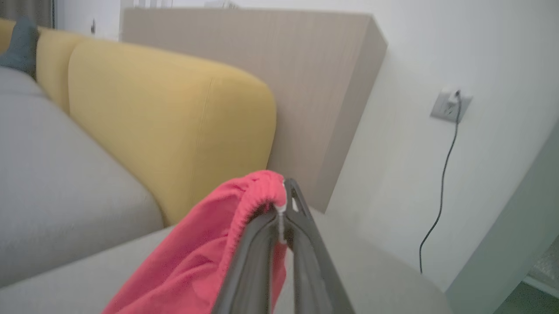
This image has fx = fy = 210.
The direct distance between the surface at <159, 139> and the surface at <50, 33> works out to 1674 millimetres.
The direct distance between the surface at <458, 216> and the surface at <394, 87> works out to 455 millimetres.
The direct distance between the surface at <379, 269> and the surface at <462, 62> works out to 621 millimetres.
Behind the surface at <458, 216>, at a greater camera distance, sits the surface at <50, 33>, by 691 millimetres.
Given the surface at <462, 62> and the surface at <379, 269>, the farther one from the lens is the surface at <462, 62>.
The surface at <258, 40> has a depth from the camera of 735 millimetres.
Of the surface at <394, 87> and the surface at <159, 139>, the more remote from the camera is the surface at <394, 87>.
